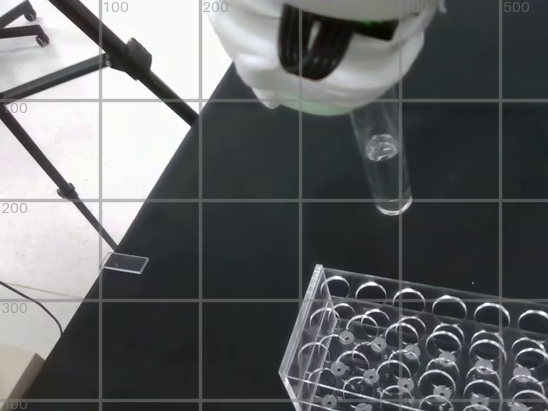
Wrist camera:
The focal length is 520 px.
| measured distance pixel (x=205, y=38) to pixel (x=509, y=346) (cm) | 224.1 |
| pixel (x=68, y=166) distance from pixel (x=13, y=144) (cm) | 46.6 |
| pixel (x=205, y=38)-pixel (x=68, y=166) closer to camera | pixel (x=68, y=166) |
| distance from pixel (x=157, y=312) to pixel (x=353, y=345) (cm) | 18.9 |
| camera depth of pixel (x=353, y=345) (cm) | 40.8 |
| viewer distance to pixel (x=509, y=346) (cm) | 38.5 |
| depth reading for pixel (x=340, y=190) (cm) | 54.8 |
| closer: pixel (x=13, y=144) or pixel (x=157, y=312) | pixel (x=157, y=312) |
